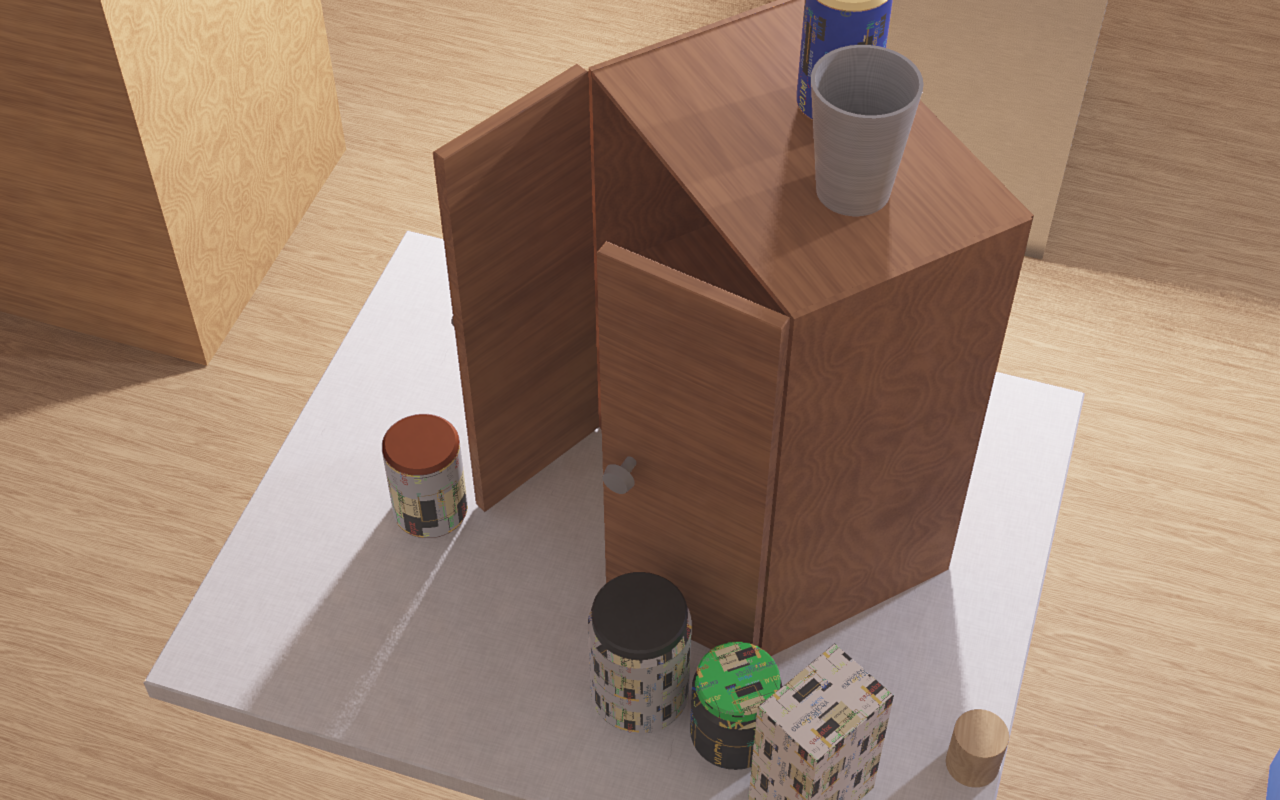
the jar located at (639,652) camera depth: 1.48 m
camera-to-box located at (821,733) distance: 1.40 m
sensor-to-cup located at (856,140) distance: 1.26 m
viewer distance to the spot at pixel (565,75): 1.44 m
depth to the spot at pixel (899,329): 1.35 m
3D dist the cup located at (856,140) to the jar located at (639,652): 0.48 m
